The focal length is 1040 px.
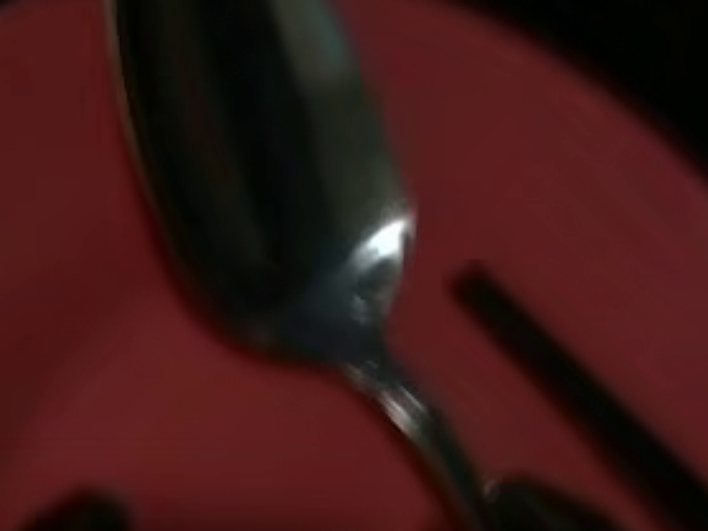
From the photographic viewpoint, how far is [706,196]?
7.47 inches

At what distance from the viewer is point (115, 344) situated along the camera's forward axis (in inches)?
4.60

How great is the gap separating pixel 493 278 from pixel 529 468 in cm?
2.7

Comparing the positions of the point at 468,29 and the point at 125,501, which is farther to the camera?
the point at 468,29

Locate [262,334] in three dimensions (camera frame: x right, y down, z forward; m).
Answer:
(-0.011, 0.008, 0.124)

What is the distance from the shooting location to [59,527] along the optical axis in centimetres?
9.7

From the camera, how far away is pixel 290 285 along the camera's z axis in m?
0.125

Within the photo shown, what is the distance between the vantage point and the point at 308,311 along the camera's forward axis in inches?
4.94

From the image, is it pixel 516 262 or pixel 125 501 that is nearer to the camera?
pixel 125 501

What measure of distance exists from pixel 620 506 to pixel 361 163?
2.40 inches

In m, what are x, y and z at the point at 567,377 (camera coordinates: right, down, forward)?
(0.030, 0.016, 0.151)

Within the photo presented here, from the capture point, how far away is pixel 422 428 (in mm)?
131

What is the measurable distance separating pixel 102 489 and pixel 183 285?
0.027m

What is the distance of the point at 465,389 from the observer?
142 mm

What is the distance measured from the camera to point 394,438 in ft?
0.437

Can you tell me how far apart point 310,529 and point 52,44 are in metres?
0.064

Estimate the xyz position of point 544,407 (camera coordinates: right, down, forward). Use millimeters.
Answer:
(26, 20, 148)

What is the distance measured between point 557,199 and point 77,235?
0.253 ft

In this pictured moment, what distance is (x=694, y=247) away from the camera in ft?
0.605
